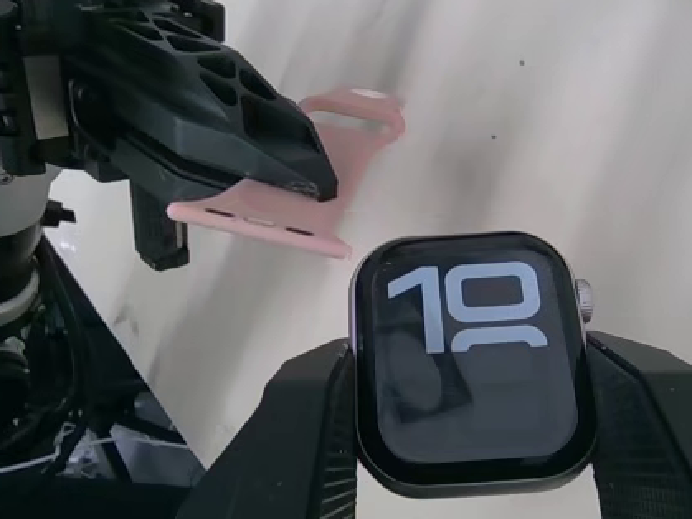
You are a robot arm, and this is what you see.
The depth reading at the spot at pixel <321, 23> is 0.335 meters.
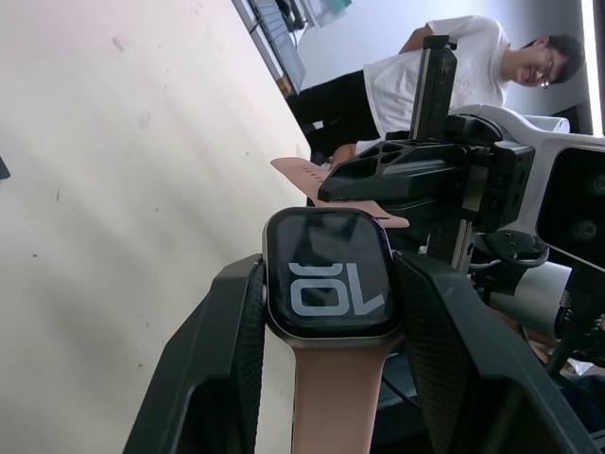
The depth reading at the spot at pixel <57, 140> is 0.171 meters.
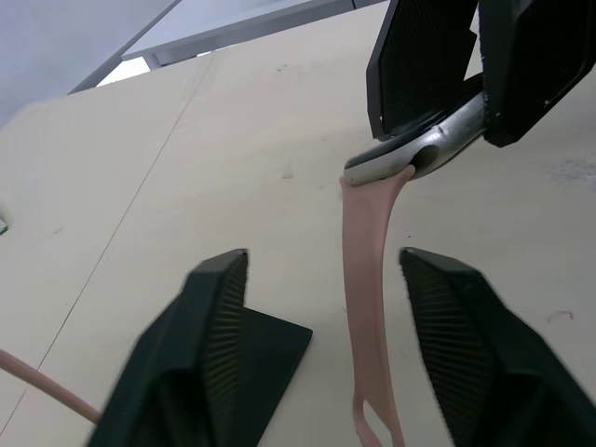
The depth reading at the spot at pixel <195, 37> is 0.847 meters.
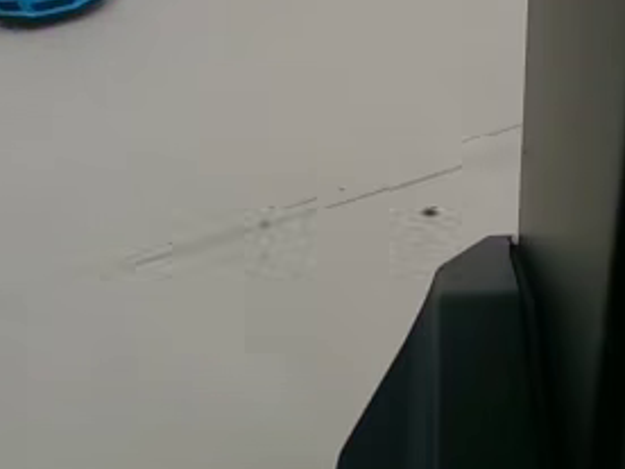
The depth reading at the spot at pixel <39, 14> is 0.324 meters.
